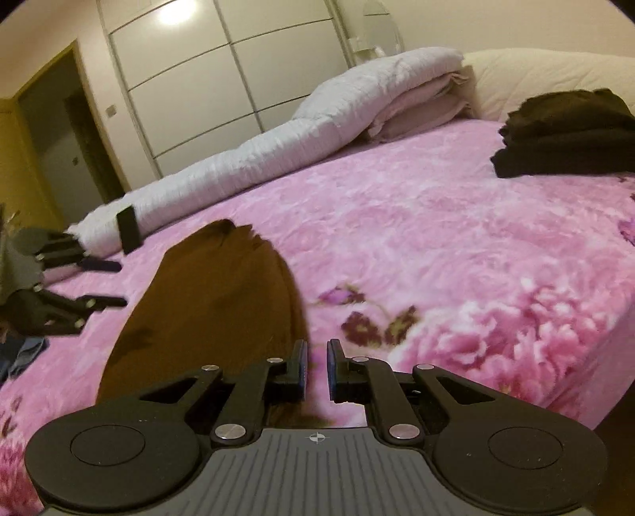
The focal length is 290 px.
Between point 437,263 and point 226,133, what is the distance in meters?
2.236

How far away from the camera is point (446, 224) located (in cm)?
37.5

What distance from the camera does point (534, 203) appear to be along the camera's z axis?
35.8 centimetres

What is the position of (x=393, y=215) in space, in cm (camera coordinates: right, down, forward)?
(12.4, -10.0, 44.4)

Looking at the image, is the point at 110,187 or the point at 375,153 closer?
the point at 375,153

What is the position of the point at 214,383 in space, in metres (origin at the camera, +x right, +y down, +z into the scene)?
(-0.029, 0.030, 0.080)

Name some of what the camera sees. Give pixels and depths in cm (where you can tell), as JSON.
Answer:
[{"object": "garment", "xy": [214, 293]}, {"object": "rolled white duvet", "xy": [278, 147], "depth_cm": 85.4}, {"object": "cream pillow", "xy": [547, 75]}]

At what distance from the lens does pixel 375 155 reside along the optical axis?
32.39 inches

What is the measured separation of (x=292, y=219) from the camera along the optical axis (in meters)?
0.563

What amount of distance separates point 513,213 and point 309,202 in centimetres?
40.5

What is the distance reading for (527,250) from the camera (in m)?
0.278

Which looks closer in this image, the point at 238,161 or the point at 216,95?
the point at 238,161

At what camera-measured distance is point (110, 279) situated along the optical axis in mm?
667

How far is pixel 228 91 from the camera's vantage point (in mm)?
1893

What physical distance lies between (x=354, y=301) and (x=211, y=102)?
228.0 cm

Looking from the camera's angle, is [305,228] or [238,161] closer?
[305,228]

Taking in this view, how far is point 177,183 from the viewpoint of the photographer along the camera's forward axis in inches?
33.77

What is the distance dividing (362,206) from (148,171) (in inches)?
87.31
